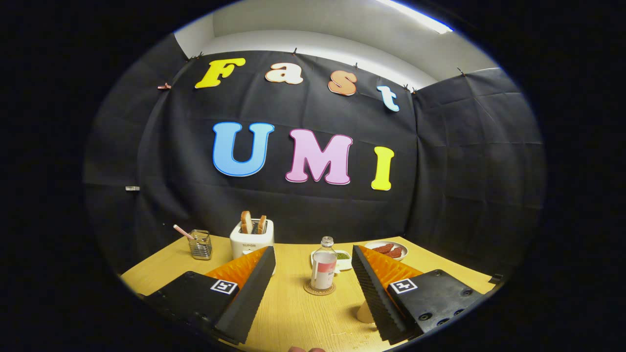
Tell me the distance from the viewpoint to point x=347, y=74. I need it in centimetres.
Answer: That's 86.0 centimetres.
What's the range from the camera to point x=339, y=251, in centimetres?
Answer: Approximately 58.7 centimetres.
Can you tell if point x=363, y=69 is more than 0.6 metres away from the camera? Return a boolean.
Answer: true
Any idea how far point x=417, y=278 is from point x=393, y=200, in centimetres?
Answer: The distance is about 99.7 centimetres.
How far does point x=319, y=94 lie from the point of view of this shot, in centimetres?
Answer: Roughly 79.2 centimetres.
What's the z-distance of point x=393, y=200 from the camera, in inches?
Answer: Estimated at 37.8 inches.
